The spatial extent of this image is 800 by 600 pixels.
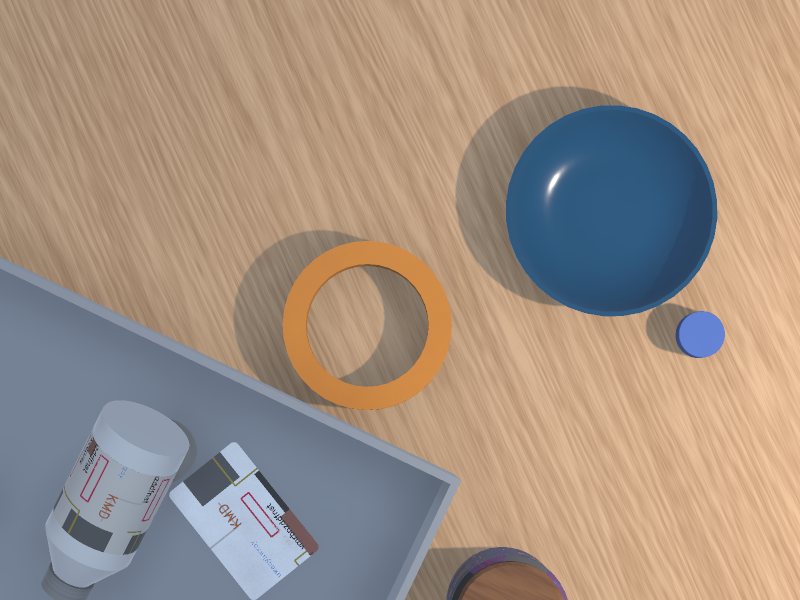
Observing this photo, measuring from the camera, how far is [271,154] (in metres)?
1.91

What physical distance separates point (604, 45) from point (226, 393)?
0.32 metres

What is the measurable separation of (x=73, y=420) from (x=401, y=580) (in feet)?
0.88

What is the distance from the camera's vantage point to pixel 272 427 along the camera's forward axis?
1.90 metres

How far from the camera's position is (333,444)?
1.90 m

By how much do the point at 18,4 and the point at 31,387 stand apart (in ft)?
0.79

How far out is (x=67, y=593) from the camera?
185.8 centimetres

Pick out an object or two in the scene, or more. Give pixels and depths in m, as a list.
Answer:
- cylinder (700, 334): 1.887 m

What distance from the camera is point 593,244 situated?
190.8cm

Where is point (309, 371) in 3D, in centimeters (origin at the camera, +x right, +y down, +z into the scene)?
(-5.6, 4.4, 188.5)

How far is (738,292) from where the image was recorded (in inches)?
75.23

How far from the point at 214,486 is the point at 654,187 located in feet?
1.09

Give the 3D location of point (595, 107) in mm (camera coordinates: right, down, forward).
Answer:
(121, -119, 1887)

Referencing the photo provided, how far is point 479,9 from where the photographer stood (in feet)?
6.29

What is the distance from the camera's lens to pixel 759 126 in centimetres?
191.5
